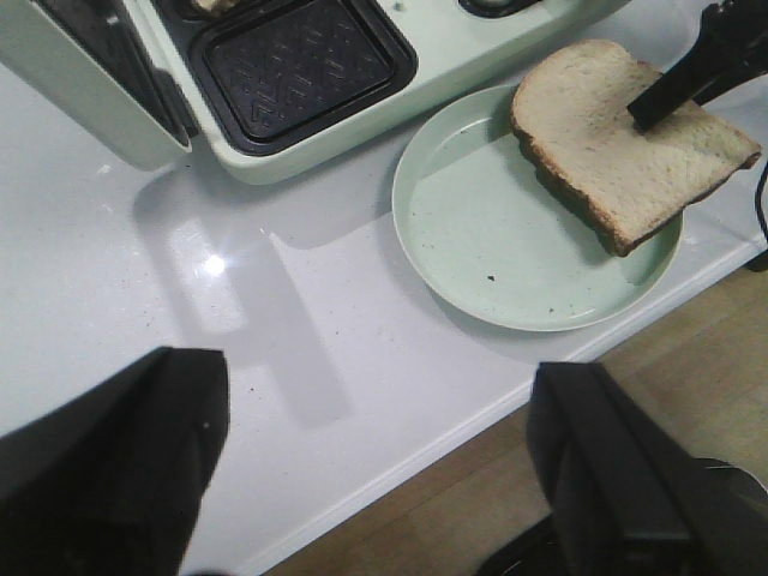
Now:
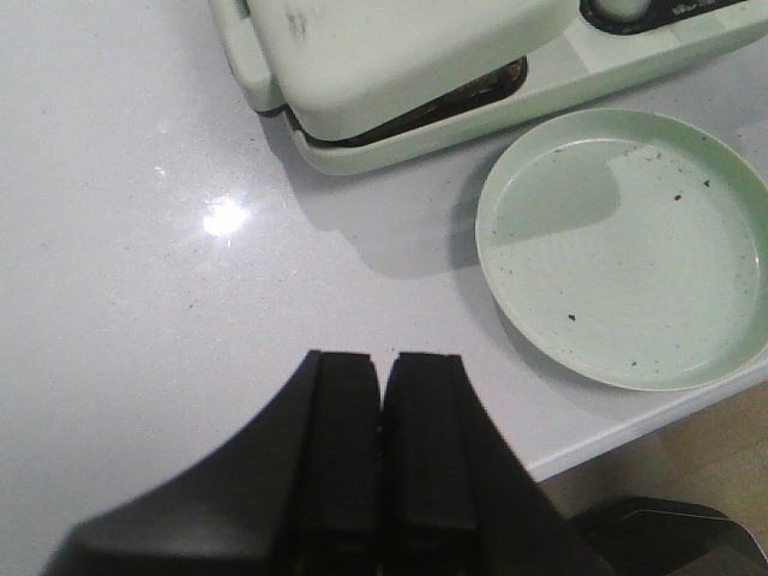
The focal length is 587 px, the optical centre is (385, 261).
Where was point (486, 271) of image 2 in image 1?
[409, 250]
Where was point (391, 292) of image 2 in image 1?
[329, 282]
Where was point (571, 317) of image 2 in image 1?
[491, 278]
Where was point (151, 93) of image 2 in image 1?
[90, 138]
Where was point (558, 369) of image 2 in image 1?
[486, 326]
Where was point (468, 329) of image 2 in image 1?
[401, 304]
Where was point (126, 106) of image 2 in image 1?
[69, 154]
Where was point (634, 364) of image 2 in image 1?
[551, 310]
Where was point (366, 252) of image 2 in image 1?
[302, 250]
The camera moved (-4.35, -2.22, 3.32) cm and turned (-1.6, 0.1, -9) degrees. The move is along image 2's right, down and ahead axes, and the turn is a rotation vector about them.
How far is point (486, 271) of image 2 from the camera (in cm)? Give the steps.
Same point in image 1: (409, 250)
Lens distortion: small
Corrected for the turn = (409, 250) rotated by (1.6, -0.1, 9) degrees = (411, 237)
Shift in x = 411 − 486 = -75 px
Pixels from centre = 411 − 385 = 26 px
Depth = (focal length × move right − pixels from centre × move ahead) / shift = (587 × (-4.35) − 26 × 3.32) / (-75) = (-2553.45 − 86.32) / (-75) = -2639.77 / (-75) = 35.2 cm
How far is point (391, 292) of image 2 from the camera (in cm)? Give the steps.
Same point in image 1: (329, 282)
Lens distortion: small
Corrected for the turn = (329, 282) rotated by (1.6, -0.1, 9) degrees = (327, 257)
Shift in x = 327 − 391 = -64 px
Pixels from centre = 327 − 385 = -58 px
Depth = (focal length × move right − pixels from centre × move ahead) / shift = (587 × (-4.35) − (-58) × 3.32) / (-64) = (-2553.45 − (-192.56)) / (-64) = -2360.89 / (-64) = 36.9 cm
